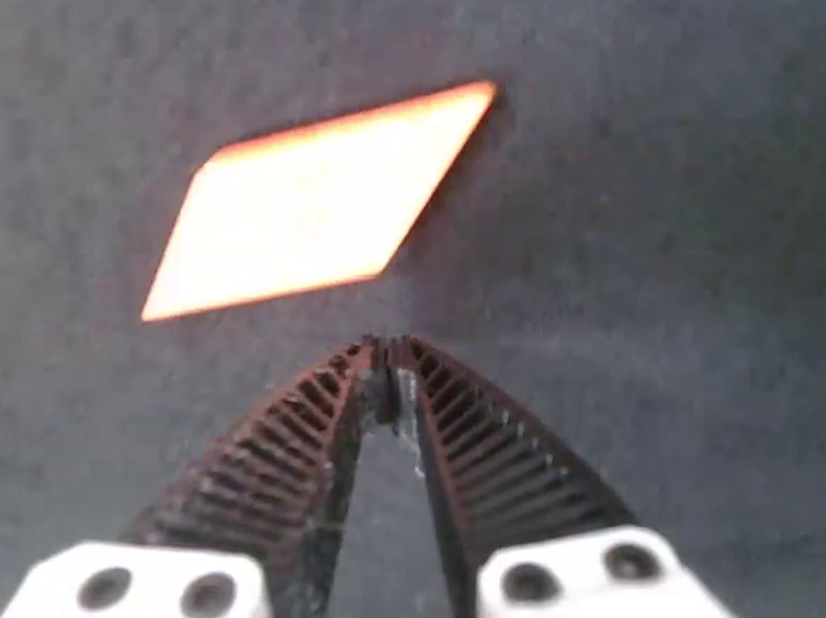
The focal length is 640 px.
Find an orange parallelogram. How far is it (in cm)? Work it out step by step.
Location: (317, 202)
Edge pixels: (299, 128), (339, 283)
Span in pixels = √((339 − 299)² + (283 − 128)²) = 160 px
True span ≈ 3.1 cm
Distance from the camera = focal length × true span ÷ span in pixels = 640 × 3.1 ÷ 160 = 12.4 cm
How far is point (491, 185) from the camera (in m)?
0.11
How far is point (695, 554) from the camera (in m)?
0.15
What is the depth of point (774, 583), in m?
0.16
